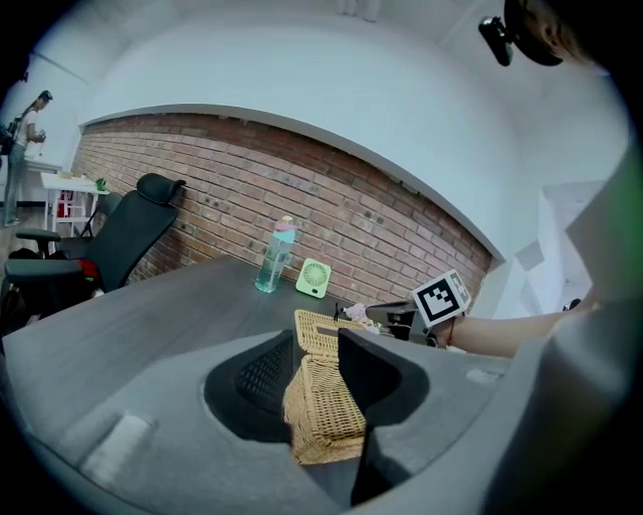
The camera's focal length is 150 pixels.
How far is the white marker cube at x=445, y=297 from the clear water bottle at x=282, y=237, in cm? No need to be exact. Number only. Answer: 45
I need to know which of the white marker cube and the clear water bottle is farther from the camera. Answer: clear water bottle
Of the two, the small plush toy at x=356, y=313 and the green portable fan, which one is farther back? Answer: green portable fan
